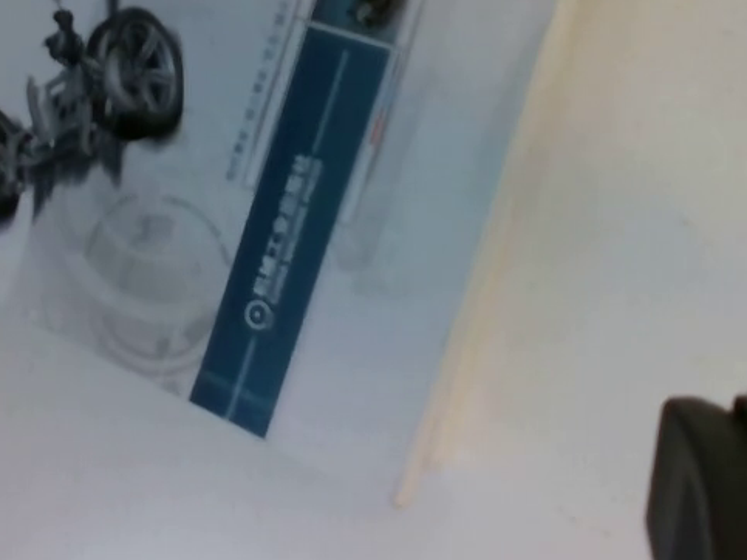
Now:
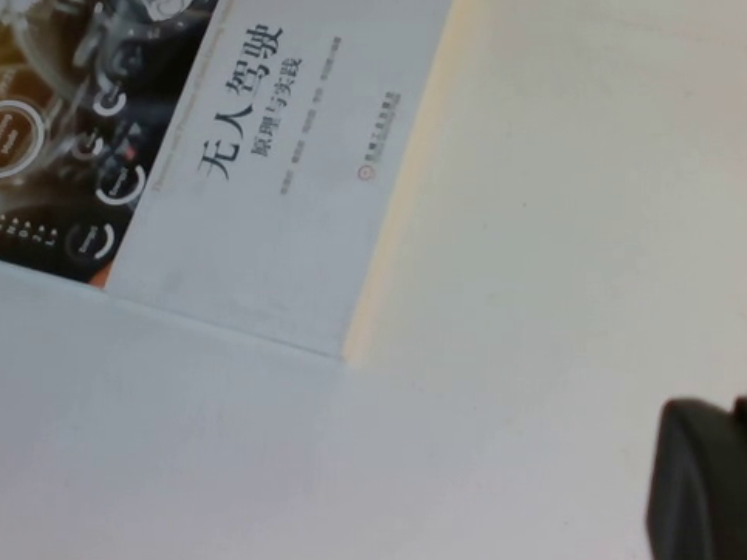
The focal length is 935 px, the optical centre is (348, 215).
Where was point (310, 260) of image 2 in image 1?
[511, 365]
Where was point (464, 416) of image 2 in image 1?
out of view
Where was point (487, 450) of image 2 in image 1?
out of view
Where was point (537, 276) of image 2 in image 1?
out of view
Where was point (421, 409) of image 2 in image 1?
out of view
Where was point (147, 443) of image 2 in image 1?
out of view
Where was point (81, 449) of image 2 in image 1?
out of view
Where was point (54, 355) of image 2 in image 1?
[121, 476]
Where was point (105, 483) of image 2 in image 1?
out of view
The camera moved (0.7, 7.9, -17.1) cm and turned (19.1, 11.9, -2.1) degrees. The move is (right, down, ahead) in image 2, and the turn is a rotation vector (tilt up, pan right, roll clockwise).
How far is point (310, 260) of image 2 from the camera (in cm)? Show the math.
Match in image 1: (511, 365)
Lens distortion: small
Without the rotation = (511, 365) rotated by (-19.1, -11.9, 2.1) degrees = (309, 716)
Parallax in y = 716 - 260 = 456 px
Pixels from centre = 716 - 215 = 501 px
Depth = (focal length · move down - pixels from centre · move ahead) / parallax = (935 · 7.9 - 501 · (-17.1)) / 456 = (7386.5 - (-8567.1)) / 456 = 15953.6 / 456 = 35.0 cm
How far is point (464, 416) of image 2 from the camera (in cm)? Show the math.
Match in image 1: out of view, so can't triangulate
Estimated depth ≈ 32.8 cm
